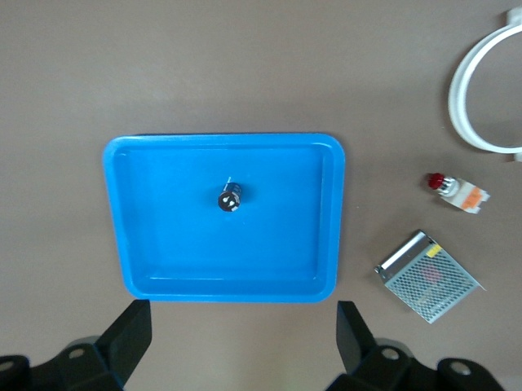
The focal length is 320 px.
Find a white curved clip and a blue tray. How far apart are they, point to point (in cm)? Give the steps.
White curved clip: at (459, 85), depth: about 41.5 cm
Blue tray: at (188, 250), depth: about 50.5 cm
Gap in the image plane: about 44.6 cm
Depth gap = 50.5 - 41.5 = 9.0 cm
Straight-line distance = sqrt(gap in the image plane^2 + depth gap^2) = sqrt(44.6^2 + 9.0^2) = 45.5 cm
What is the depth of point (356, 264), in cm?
50.8
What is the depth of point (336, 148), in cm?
42.0
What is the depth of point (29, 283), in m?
0.525
